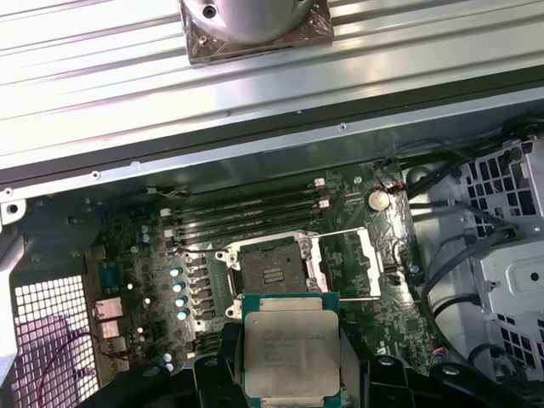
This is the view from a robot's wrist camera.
How far is the cpu cover at column 344, row 263 from me, looking through this camera? No need to be exact. Spell it out.
Answer: Thirty-two centimetres.
How far is the surface at column 246, row 371 from me, looking through this camera? No need to be exact. Spell it out.
Answer: Fifteen centimetres.
How far is the surface at column 284, row 55 from me, looking through this camera? No need to be exact. Spell it out.
Answer: Thirty-six centimetres.
How far is the surface at column 161, row 376 from me, looking through this camera? No need to be exact. Spell it out.
Answer: Ten centimetres.
